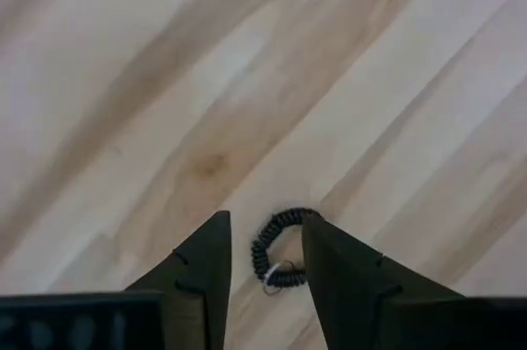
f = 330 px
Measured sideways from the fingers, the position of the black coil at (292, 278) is 2 centimetres right.
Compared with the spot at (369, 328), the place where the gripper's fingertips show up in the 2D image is higher.
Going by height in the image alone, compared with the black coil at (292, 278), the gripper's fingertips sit higher.
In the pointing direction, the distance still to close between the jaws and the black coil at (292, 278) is 7 centimetres.
